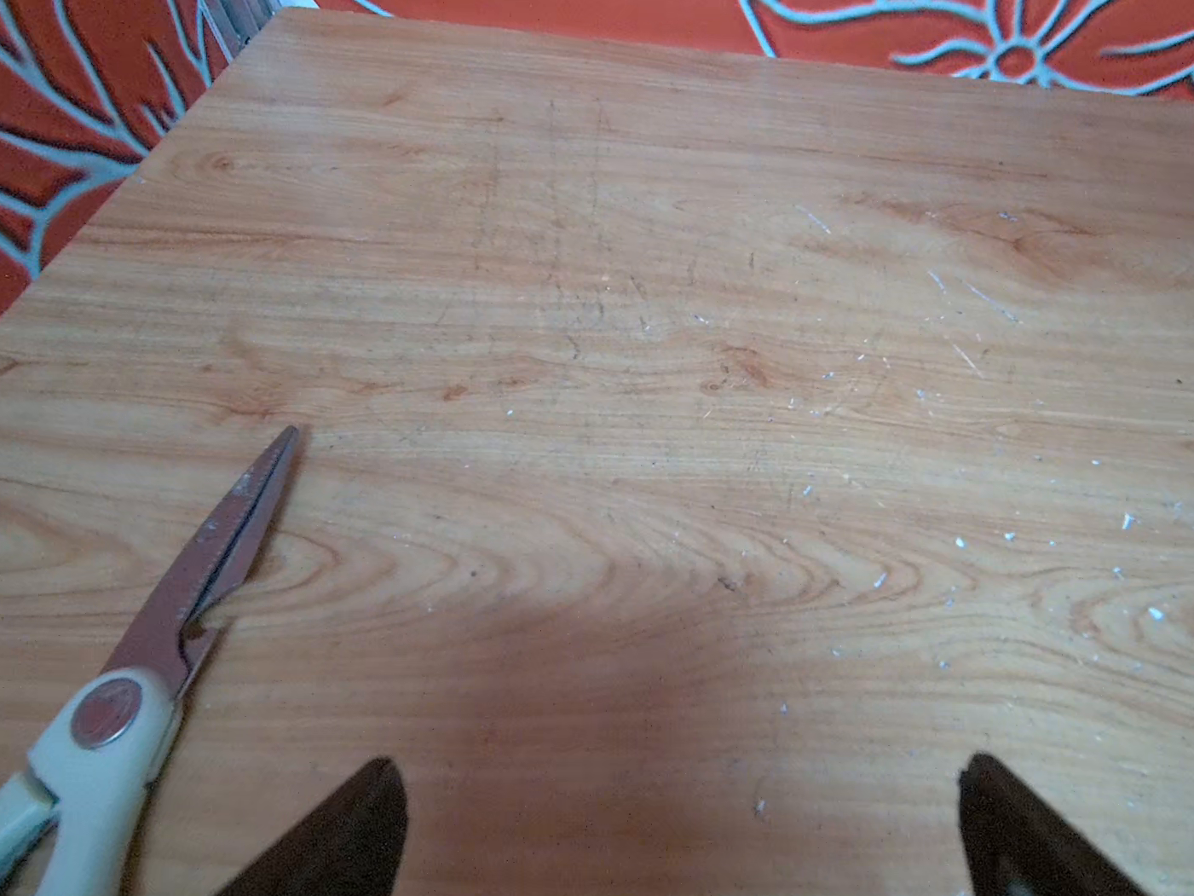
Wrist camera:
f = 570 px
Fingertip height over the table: 6.7 cm
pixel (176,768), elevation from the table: 0.0 cm
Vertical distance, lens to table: 17.3 cm
